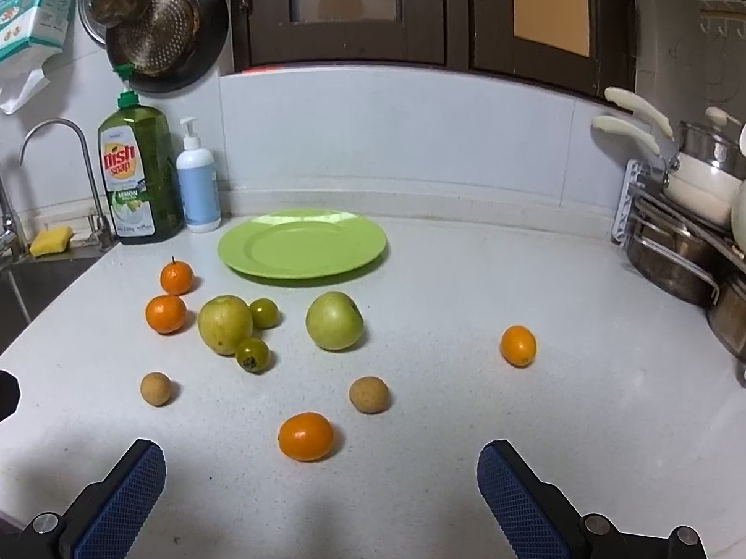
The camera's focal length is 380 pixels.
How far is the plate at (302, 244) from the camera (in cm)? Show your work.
Physical span ≈ 21.9 cm
Edges: (217, 251), (386, 241)
Apparent span = √((386 − 217)² + (251 − 241)²) = 169 px
Distance = focal length × physical span / apparent span = 380 × 21.9 / 169 = 49.2 cm
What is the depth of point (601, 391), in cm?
27.4
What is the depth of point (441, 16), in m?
0.45
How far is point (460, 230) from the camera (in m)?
0.57
